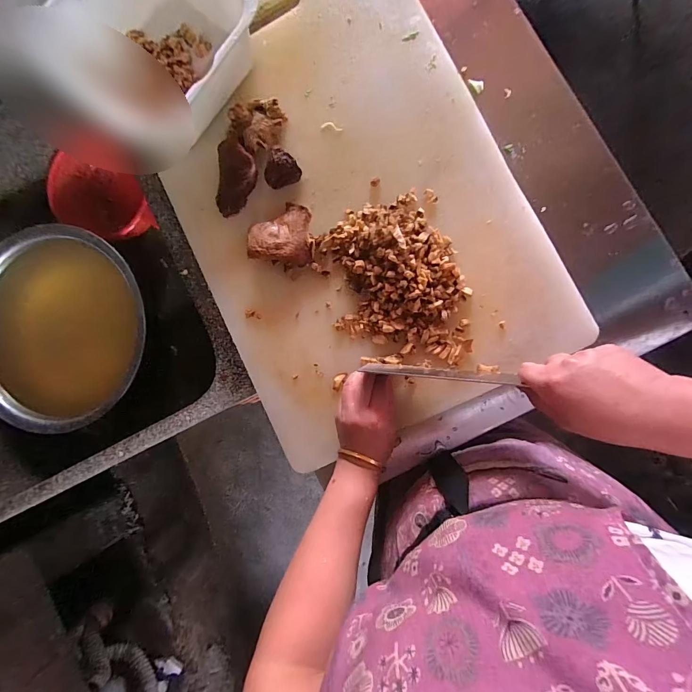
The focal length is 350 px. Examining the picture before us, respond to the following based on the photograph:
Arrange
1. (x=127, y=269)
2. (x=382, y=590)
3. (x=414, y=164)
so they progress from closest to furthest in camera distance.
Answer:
(x=382, y=590) < (x=414, y=164) < (x=127, y=269)

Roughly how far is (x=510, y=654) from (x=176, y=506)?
4.159ft

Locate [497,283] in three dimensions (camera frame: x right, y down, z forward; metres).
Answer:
(0.181, -0.075, 0.421)

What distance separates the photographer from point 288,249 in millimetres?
424

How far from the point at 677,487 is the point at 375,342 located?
1364 mm

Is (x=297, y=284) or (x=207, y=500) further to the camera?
(x=207, y=500)

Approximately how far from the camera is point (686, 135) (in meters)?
1.21

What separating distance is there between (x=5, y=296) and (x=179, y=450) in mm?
790

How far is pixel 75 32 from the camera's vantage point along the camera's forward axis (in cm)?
44.1

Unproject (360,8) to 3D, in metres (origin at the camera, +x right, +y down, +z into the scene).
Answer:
(0.018, -0.431, 0.449)

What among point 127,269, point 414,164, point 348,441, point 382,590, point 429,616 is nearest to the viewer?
point 429,616

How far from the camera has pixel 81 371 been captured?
0.74 meters

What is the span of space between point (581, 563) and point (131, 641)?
1.27 meters

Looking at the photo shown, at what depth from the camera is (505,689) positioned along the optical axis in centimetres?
16.8

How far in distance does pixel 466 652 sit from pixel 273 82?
1.917ft

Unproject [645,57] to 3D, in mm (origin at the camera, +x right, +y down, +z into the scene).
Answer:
(1043, -1005, 1224)

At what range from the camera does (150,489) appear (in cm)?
114.3

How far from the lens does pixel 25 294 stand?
646 mm

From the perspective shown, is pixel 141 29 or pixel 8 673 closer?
pixel 141 29

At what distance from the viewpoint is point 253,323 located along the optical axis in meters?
0.45

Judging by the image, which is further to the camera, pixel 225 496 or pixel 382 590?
pixel 225 496

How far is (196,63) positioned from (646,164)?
1650 millimetres

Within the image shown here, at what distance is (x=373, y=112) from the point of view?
44.1 cm
